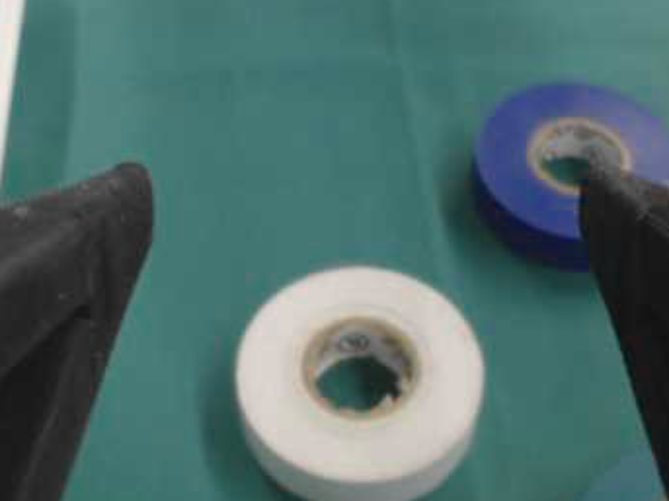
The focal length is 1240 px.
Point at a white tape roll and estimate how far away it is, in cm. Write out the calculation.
Pixel: (377, 459)
Edges: (236, 388), (482, 388)
Size in the image = 482 - 236 = 246 px
Actual size ≈ 7.4 cm
Depth = focal length × actual size / size in the image = 1240 × 7.4 / 246 = 37.3 cm
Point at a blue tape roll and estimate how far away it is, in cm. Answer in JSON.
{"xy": [558, 119], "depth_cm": 45.3}
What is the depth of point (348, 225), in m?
0.437
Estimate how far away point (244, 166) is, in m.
0.454
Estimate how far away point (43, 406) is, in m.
0.136
